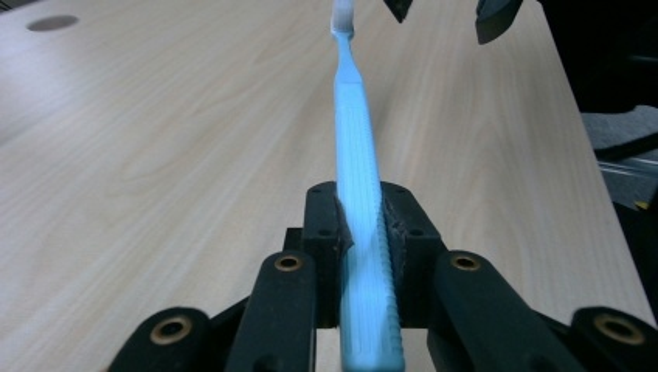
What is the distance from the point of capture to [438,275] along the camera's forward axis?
0.213 feet

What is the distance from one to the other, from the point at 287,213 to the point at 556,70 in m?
0.272

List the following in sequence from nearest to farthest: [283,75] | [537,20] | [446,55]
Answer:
1. [283,75]
2. [446,55]
3. [537,20]

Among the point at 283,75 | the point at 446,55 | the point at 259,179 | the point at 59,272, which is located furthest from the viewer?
the point at 446,55

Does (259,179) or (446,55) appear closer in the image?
(259,179)

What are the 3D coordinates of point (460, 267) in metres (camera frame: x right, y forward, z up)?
(0.026, 0.067, -0.016)

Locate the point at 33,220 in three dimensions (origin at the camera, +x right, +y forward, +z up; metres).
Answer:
(-0.152, 0.171, -0.018)

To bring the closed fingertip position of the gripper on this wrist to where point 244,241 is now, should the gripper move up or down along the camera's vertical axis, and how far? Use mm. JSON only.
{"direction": "down", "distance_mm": 19}

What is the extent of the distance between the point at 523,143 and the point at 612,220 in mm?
67

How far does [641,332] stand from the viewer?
0.053m

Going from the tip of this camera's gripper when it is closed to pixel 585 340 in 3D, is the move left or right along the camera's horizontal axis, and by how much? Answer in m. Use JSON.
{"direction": "right", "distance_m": 0.032}

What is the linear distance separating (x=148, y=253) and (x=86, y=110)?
0.505 feet

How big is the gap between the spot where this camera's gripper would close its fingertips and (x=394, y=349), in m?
0.056

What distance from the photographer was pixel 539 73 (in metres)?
0.285

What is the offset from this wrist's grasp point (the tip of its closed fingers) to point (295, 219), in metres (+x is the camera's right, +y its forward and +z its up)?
(-0.027, 0.059, -0.009)

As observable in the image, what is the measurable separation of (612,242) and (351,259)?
0.158 meters

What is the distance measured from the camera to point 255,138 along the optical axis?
221mm

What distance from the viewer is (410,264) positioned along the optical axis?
7.2 cm

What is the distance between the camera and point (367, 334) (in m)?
0.064

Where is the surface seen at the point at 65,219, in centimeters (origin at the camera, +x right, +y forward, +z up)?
(-13.5, 17.2, -1.7)

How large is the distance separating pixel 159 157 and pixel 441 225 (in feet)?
0.558

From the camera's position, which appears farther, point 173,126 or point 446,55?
point 446,55

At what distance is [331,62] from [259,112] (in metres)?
0.095

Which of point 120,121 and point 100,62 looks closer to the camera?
point 120,121

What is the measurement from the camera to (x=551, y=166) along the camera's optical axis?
0.201 m

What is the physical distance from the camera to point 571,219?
0.565ft

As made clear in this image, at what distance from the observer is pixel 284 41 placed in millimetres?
333
